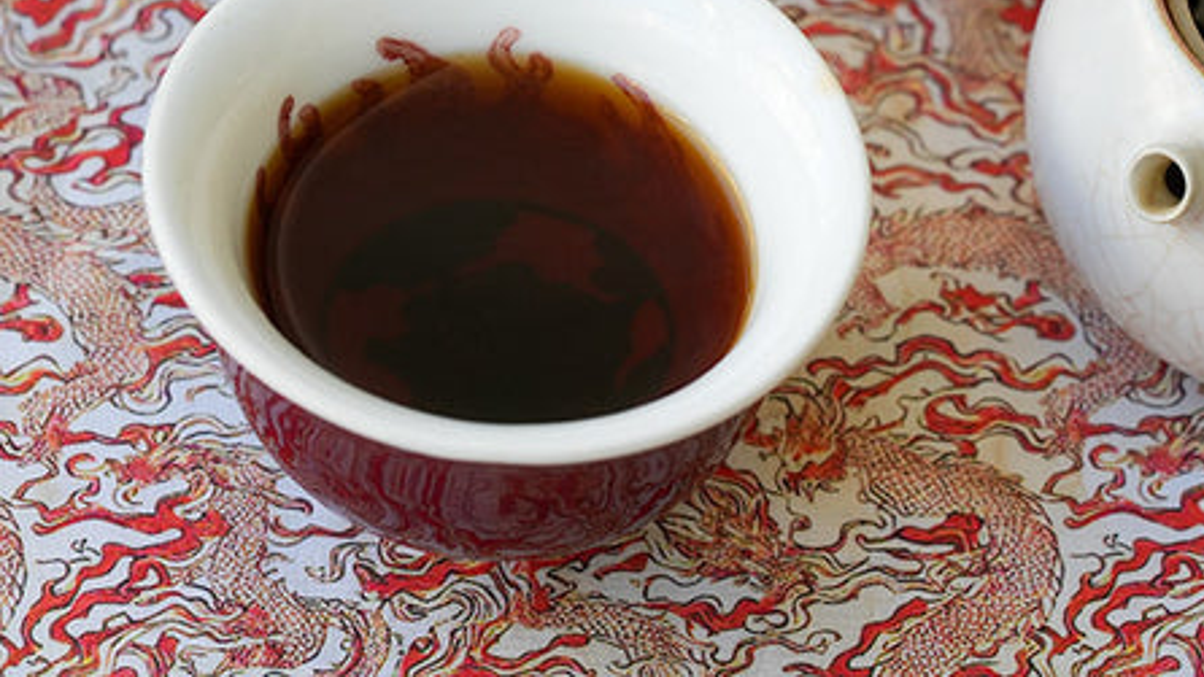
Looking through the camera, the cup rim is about 39 centimeters away.
